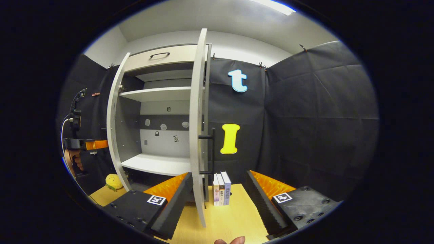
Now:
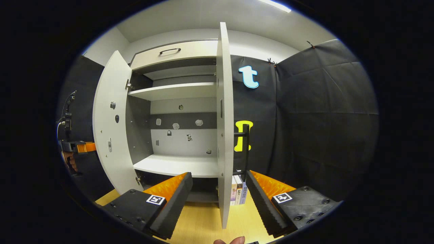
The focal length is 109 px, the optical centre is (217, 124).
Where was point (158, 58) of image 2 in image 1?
[149, 62]
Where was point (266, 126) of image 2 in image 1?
[253, 130]
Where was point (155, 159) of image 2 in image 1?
[143, 158]
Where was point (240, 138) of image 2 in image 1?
[226, 141]
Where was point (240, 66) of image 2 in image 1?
[230, 70]
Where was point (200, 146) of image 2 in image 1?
[186, 147]
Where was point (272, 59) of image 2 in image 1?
[263, 63]
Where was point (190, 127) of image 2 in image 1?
[177, 129]
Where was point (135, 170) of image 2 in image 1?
[123, 168]
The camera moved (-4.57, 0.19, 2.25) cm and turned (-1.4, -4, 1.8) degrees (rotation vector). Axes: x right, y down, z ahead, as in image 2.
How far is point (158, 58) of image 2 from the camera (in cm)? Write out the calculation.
Same point in image 1: (149, 62)
Lens distortion: too large to triangulate
Depth by eye ≈ 37.1 cm
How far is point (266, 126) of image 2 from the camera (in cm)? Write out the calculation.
Same point in image 1: (253, 130)
Lens distortion: small
Corrected for the turn = (253, 130) rotated by (1.4, 4, -1.8) degrees = (262, 126)
Disparity in x = 262 − 266 = -4 px, too small to triangulate
Depth by eye ≈ 97.3 cm
